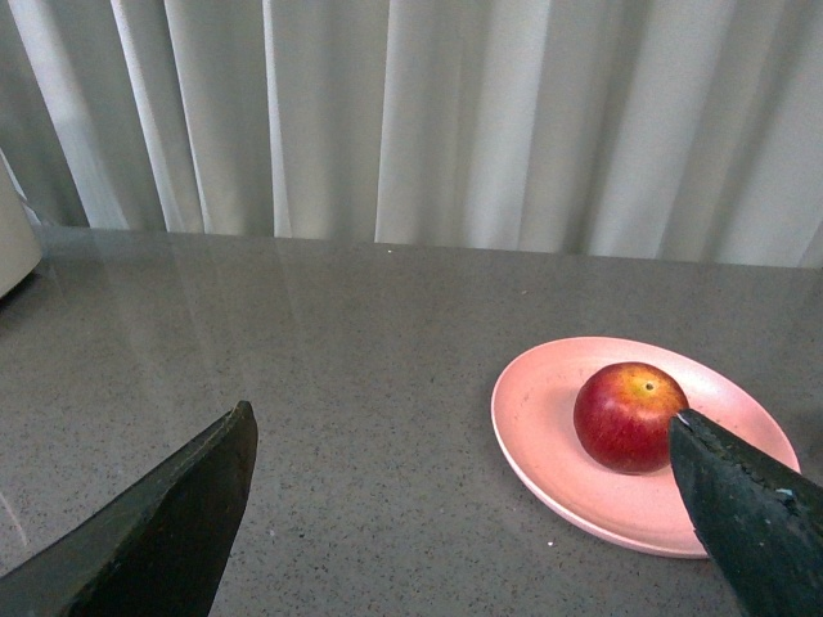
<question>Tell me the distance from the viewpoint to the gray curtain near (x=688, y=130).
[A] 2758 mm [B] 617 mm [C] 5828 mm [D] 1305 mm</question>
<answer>B</answer>
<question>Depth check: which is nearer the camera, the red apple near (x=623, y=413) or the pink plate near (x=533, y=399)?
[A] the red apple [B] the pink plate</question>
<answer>A</answer>
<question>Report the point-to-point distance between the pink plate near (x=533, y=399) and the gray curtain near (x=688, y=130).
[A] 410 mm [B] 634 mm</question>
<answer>A</answer>
